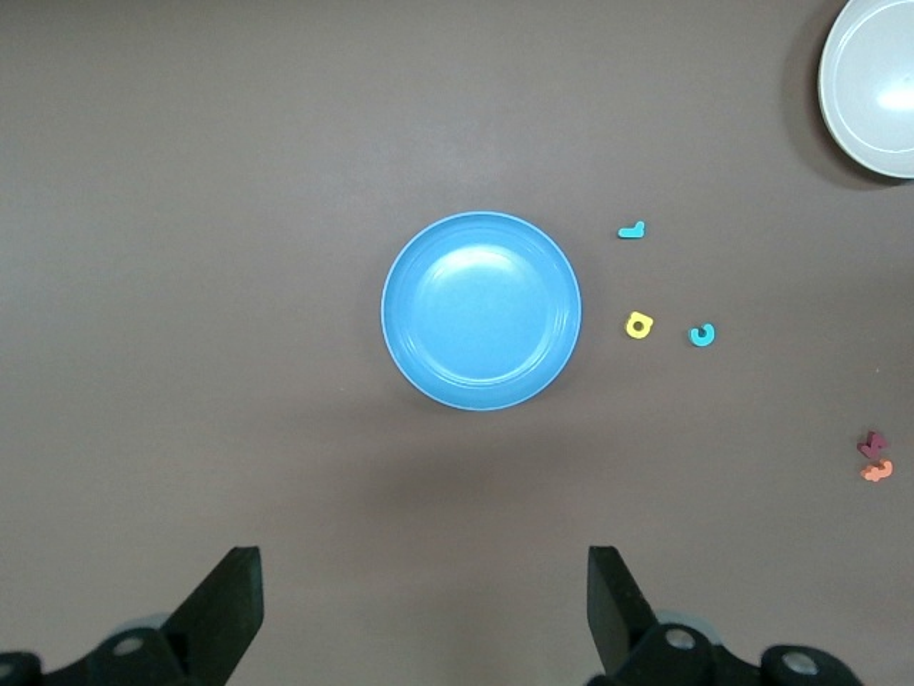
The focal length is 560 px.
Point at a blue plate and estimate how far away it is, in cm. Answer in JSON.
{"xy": [480, 300], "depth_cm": 56.3}
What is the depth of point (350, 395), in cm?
58.3
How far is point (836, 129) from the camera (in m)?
0.532
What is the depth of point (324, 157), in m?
0.546
